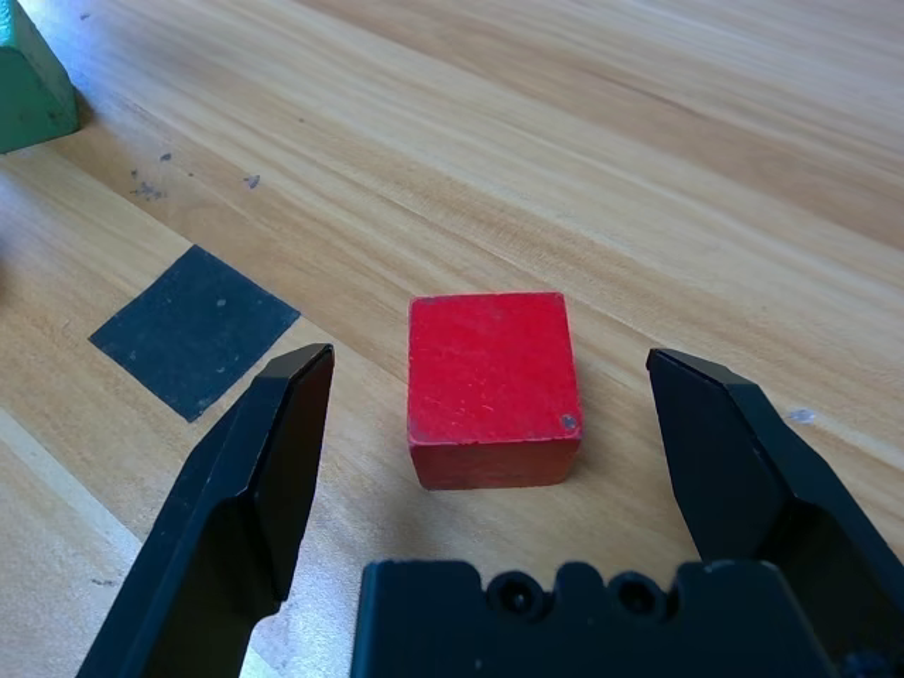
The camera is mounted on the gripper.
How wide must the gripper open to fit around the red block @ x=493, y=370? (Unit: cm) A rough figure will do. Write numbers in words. Four centimetres
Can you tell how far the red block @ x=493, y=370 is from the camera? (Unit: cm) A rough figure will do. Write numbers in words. Thirteen centimetres
